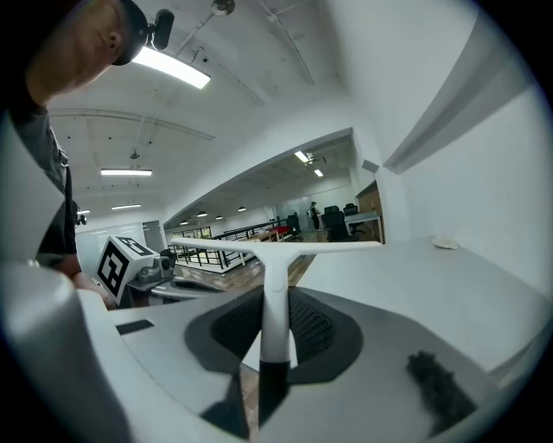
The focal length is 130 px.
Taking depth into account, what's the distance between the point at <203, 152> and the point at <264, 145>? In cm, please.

My estimate is 200.5 centimeters.

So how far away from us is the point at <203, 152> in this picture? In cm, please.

295.4 centimeters.

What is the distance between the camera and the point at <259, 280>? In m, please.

Estimated at 2.462 meters.

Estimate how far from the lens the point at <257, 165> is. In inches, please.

Depth: 90.6 inches.

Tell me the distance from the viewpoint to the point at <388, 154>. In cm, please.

Estimated at 98.9 centimeters.

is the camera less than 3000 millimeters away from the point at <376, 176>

yes

